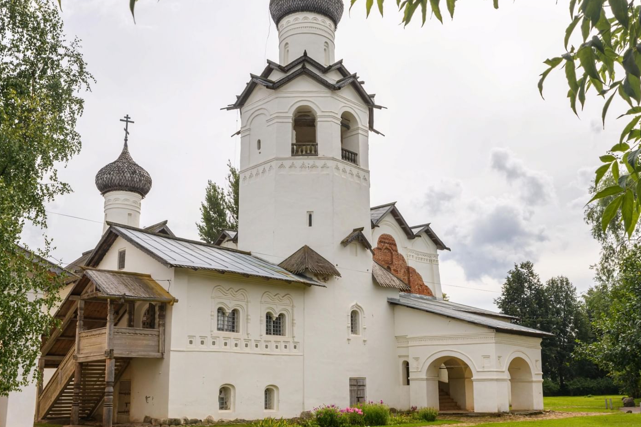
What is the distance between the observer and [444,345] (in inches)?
1020

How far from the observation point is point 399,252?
110 ft

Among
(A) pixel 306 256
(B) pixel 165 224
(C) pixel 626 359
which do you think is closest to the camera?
(C) pixel 626 359

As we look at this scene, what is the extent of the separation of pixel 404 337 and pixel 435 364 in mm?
1596

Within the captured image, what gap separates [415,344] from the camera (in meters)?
26.7

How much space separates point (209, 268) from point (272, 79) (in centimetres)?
1036

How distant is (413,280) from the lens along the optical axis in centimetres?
3373

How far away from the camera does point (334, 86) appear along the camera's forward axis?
91.7ft

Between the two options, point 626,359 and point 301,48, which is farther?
point 301,48

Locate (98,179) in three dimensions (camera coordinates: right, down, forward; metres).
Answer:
(-11.37, -1.74, 35.14)

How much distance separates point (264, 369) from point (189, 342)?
309cm

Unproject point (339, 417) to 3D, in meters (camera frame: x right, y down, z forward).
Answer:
(0.56, 6.01, 20.19)

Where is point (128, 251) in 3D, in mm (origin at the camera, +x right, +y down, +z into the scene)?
(-6655, 1325, 23739)

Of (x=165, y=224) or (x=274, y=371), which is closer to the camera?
(x=274, y=371)

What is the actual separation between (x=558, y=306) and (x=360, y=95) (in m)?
26.6

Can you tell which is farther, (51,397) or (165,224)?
(165,224)

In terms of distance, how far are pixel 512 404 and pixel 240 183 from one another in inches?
559

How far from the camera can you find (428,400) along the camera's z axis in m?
25.8

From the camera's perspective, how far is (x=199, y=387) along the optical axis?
2106 centimetres

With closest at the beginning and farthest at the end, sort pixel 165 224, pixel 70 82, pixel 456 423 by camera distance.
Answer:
1. pixel 70 82
2. pixel 456 423
3. pixel 165 224

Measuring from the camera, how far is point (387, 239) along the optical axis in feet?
108

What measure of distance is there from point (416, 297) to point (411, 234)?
17.5 ft

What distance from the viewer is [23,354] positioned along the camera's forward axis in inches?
388
